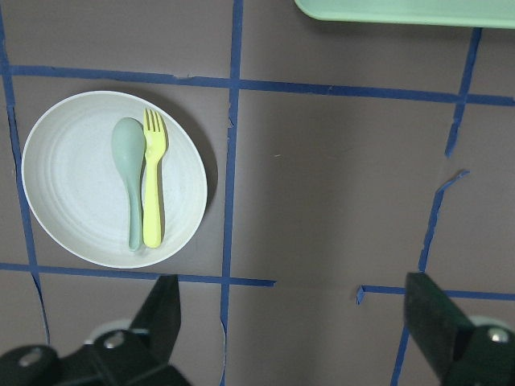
Question: In a left-to-right mirrored copy of this picture, which half holds the part of the mint-green tray @ <496, 14>: right or left?
A: left
B: right
Answer: A: left

Question: Between saying the white plate @ <74, 188> is on the photo's right and saying it is on the photo's left, which is the mistake, the first or the second?
A: the first
B: the second
Answer: A: the first

